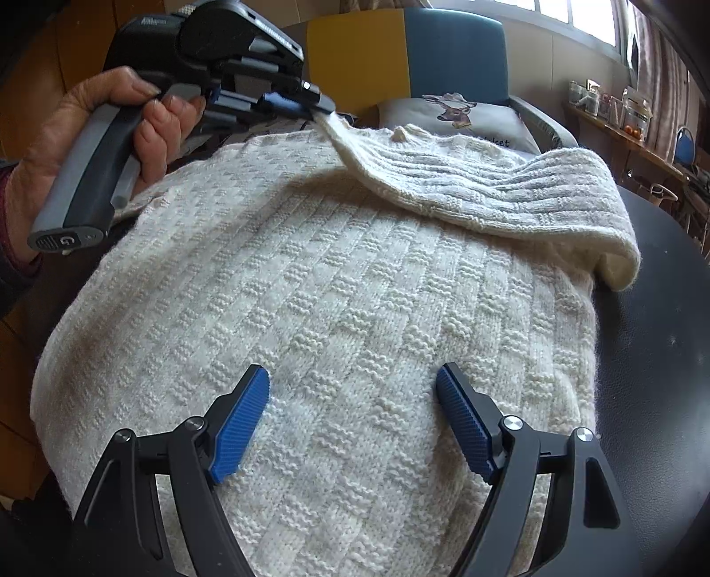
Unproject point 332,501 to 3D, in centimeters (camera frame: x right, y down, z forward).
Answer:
(-0.6, 7.7, 8.1)

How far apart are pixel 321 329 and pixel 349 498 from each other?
8.0 centimetres

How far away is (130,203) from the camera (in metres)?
0.322

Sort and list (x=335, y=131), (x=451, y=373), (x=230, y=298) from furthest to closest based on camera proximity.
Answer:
(x=335, y=131) > (x=230, y=298) > (x=451, y=373)

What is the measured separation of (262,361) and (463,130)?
805 millimetres

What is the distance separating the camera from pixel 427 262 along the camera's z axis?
0.517ft

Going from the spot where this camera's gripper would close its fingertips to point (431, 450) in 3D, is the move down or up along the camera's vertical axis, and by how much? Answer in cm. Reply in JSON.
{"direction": "down", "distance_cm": 2.4}

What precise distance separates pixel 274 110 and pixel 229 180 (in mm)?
138

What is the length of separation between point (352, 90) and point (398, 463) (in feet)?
3.628

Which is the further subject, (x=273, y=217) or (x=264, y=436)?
(x=273, y=217)

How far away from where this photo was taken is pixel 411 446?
9.3 centimetres

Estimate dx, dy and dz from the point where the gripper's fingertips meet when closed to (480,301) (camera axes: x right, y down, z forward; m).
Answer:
(0.069, -0.034, 0.004)

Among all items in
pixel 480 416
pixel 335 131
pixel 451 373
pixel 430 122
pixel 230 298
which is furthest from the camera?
pixel 430 122

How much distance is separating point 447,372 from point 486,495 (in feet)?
0.181

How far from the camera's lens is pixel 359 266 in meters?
0.160

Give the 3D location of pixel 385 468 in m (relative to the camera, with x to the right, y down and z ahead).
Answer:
(0.014, 0.065, 0.088)

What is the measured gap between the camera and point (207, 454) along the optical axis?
0.062 metres

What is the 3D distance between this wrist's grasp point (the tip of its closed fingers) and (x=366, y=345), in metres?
0.016

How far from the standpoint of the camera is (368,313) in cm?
13.7

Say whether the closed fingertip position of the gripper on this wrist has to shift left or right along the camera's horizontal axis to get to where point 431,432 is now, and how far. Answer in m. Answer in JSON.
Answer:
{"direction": "right", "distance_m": 0.032}

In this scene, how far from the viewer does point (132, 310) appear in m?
0.159

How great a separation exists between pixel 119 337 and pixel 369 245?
0.193 m

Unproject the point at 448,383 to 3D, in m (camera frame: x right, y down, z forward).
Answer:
(0.038, 0.034, 0.097)

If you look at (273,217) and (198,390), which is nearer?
(198,390)

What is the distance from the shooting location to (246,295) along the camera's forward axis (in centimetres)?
15.5

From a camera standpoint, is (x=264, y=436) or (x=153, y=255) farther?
(x=153, y=255)

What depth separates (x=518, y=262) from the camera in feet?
0.487
